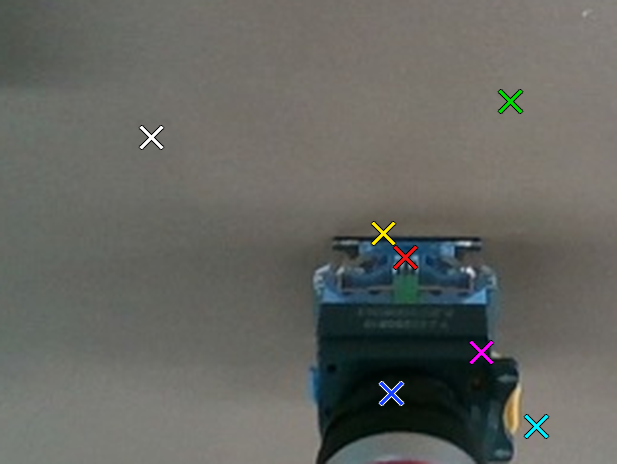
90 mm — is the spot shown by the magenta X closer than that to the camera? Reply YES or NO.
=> NO
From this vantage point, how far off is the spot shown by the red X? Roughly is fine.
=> 197 mm
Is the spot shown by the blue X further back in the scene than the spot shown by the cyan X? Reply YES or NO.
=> NO
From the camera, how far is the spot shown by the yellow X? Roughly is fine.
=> 201 mm
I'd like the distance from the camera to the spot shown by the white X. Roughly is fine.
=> 195 mm
